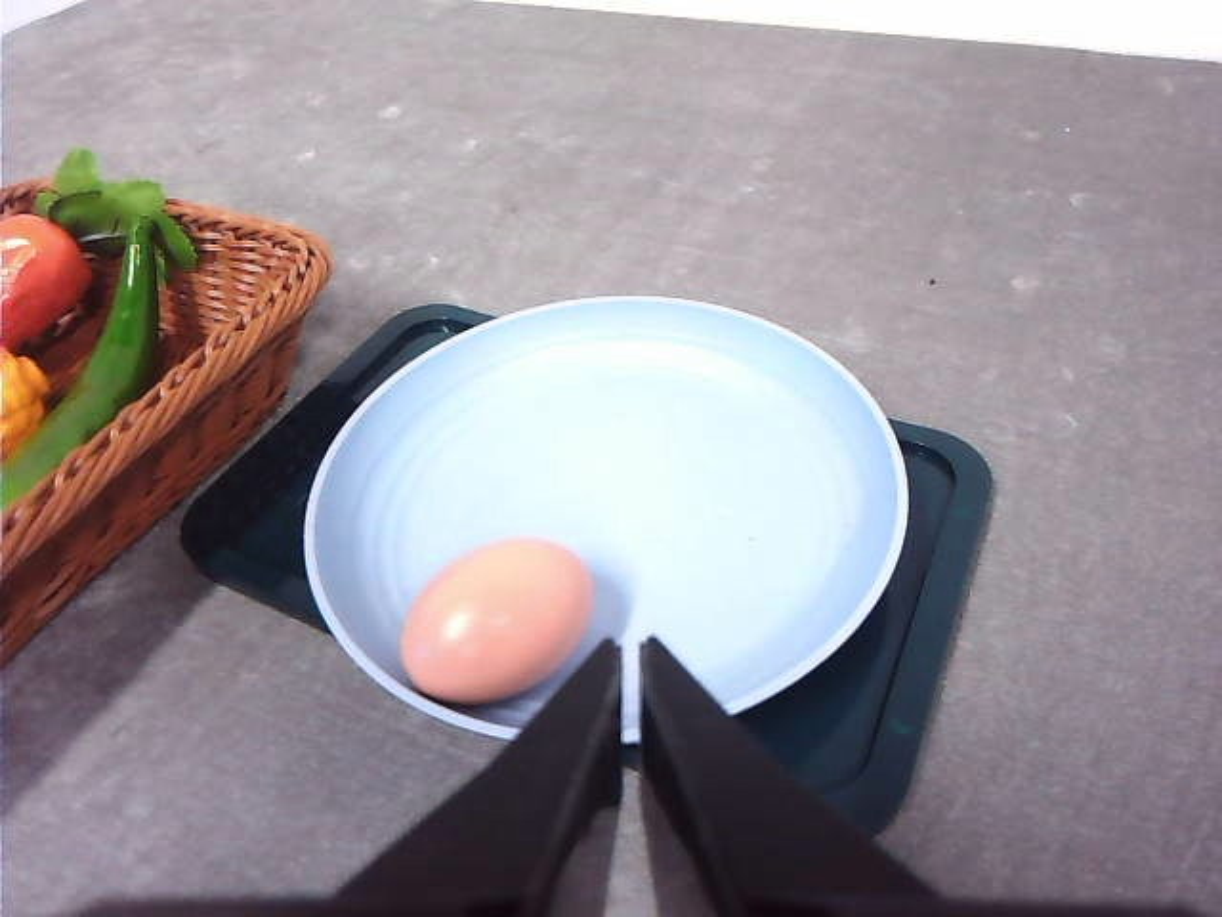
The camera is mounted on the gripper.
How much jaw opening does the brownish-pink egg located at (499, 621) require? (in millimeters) Close to 60 millimetres.
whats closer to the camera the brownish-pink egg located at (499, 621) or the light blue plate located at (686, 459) The closer one is the brownish-pink egg.
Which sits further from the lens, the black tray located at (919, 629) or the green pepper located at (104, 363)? Probably the green pepper.
